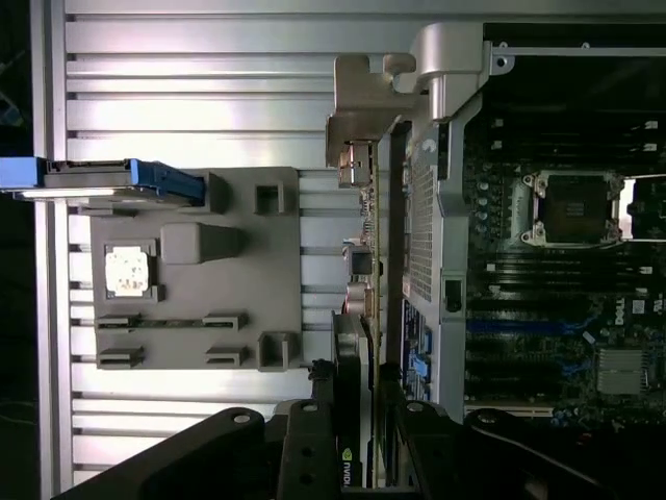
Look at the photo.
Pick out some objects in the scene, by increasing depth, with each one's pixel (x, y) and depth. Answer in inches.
1. cpu processor: [569, 208]; 15.6 in
2. silver heatsink: [620, 371]; 15.6 in
3. open computer chassis: [534, 279]; 15.8 in
4. cpu processor: [129, 266]; 16.2 in

